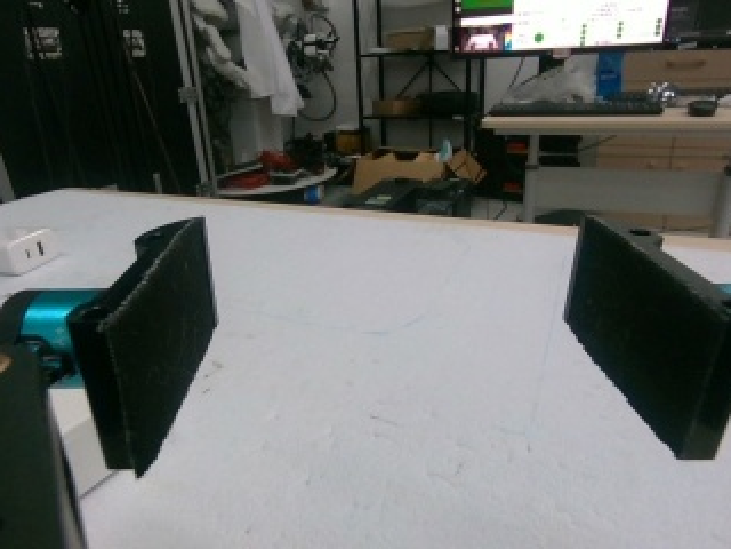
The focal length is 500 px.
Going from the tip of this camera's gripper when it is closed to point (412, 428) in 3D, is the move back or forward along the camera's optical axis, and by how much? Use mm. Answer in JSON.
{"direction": "forward", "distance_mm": 98}

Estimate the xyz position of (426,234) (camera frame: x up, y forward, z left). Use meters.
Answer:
(0.035, 0.431, -0.052)

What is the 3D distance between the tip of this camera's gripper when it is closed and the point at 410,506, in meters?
0.098

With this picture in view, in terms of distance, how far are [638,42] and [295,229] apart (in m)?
1.425

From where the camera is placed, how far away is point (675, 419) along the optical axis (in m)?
0.083

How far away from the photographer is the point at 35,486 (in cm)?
4.7

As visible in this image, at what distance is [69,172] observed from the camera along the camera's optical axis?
160.7 cm

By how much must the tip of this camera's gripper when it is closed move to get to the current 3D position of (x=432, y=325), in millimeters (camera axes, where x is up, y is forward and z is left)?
(-23, 175, -33)

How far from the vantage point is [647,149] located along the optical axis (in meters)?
2.087

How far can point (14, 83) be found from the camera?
1.466m

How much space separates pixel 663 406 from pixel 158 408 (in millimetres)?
86

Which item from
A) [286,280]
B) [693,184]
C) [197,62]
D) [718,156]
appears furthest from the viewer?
[197,62]

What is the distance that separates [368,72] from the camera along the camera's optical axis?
3.372 meters

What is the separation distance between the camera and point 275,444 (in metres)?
0.205

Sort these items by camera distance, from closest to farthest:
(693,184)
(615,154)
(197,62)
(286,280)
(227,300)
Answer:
(227,300) < (286,280) < (693,184) < (615,154) < (197,62)

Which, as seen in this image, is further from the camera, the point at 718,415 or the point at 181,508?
the point at 181,508

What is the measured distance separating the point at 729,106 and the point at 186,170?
209.6cm

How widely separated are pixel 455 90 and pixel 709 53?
4.683 feet

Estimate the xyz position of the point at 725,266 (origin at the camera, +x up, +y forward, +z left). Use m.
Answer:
(0.006, 0.344, -0.246)

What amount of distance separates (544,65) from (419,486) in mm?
1728

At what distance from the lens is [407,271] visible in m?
0.362

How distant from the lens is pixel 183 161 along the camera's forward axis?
7.698ft

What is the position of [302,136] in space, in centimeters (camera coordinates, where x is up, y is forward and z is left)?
(101.1, 361.7, 46.1)

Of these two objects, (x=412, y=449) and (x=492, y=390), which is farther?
(x=492, y=390)

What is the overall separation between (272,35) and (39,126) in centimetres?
171.0

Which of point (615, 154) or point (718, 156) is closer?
point (718, 156)

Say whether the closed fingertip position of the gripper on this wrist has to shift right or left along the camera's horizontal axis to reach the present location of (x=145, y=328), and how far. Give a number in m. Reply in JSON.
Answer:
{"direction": "left", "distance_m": 0.041}
